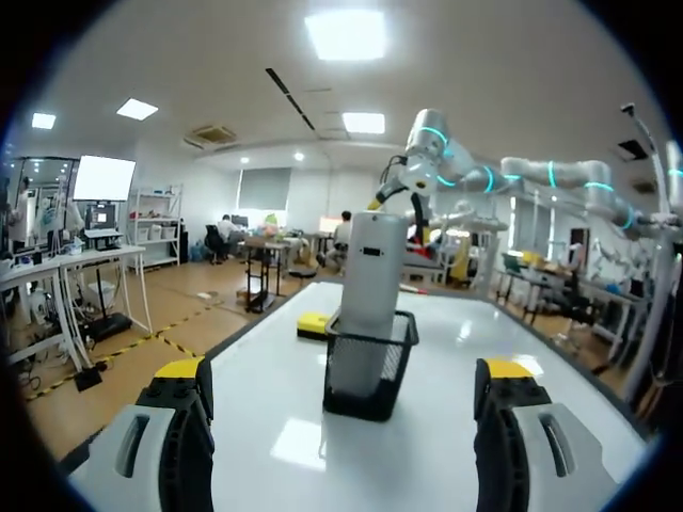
**Question:** Compute the depth of the spot at column 509, row 172 in camera coordinates. In meters, please. Just the number.
**Answer:** 0.63

**Question:** What's the depth of the spot at column 187, row 325 in this frame (meters)? Just the number.
**Answer:** 1.64

**Question:** Of the spot at column 321, row 177 and the spot at column 358, row 333, which lies nearer to the camera?
**Answer:** spot at column 358, row 333

**Question:** Report the depth value at the spot at column 378, row 143. In meters, please. Just the number.
**Answer:** 3.60

**Question:** So how far away from us is the spot at column 498, row 118 in this picture (meters)? Just the number.
**Answer:** 1.94

